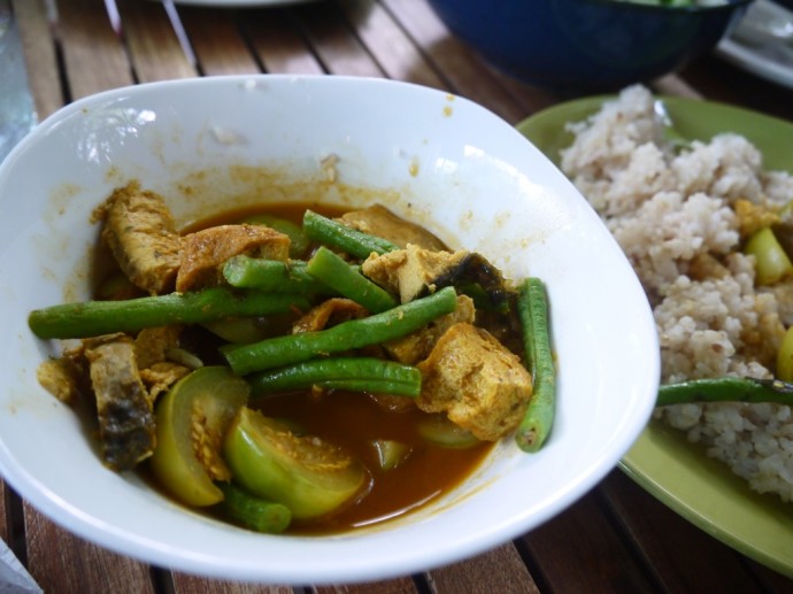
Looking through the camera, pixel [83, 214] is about 297 millimeters away.
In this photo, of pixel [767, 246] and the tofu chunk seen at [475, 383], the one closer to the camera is the tofu chunk seen at [475, 383].
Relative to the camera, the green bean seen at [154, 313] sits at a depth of 276 millimeters.
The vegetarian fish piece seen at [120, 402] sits 255 millimeters from the camera.
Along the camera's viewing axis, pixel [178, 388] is 266 millimeters out.
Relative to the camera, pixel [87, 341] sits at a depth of 275 millimeters.
